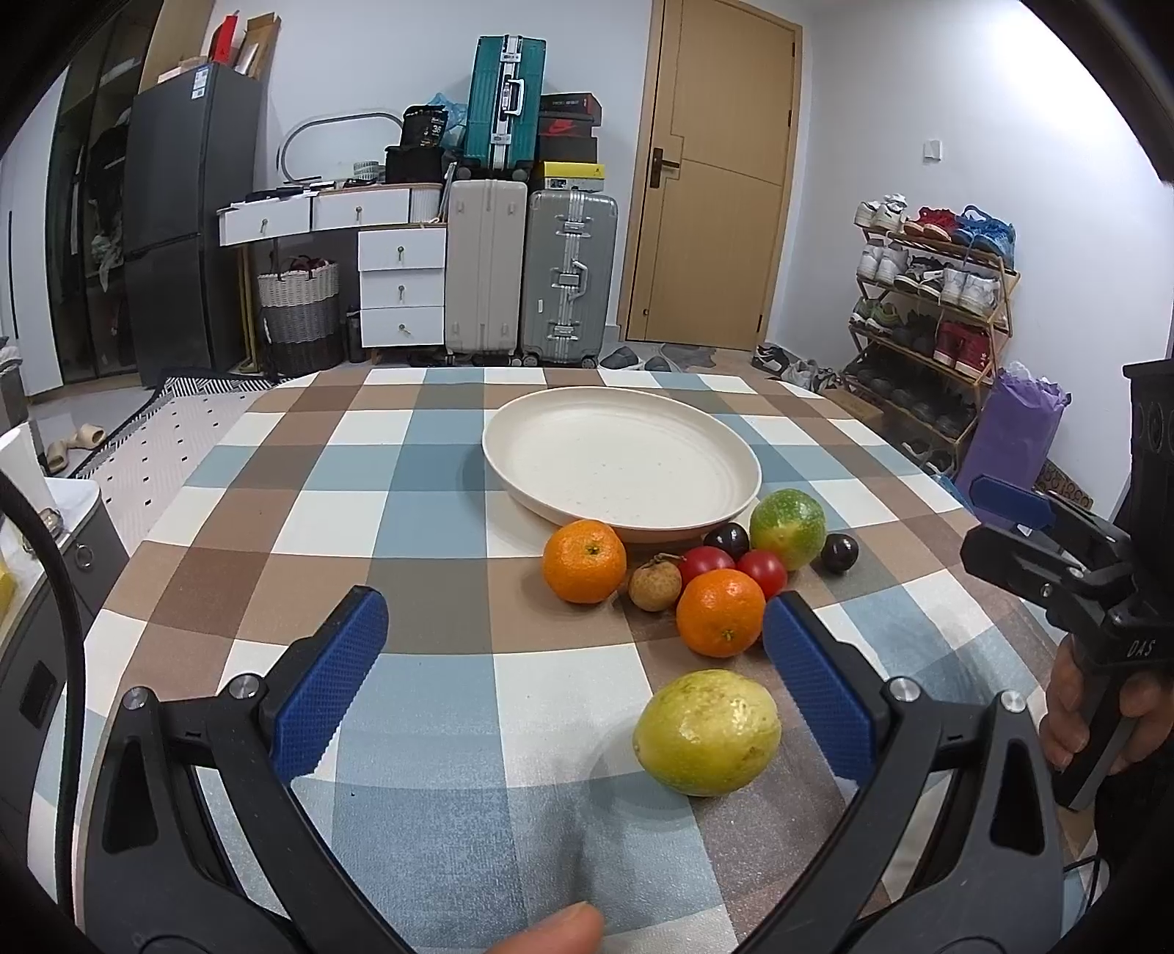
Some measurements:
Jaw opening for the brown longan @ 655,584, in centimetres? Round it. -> 3 cm
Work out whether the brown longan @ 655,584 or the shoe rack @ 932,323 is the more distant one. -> The shoe rack
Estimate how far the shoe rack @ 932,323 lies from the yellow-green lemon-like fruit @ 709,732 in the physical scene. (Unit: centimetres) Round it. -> 178 cm
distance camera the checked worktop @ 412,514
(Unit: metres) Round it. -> 0.27 m
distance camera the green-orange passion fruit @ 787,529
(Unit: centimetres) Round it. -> 22 cm
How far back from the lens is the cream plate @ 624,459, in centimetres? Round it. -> 34 cm
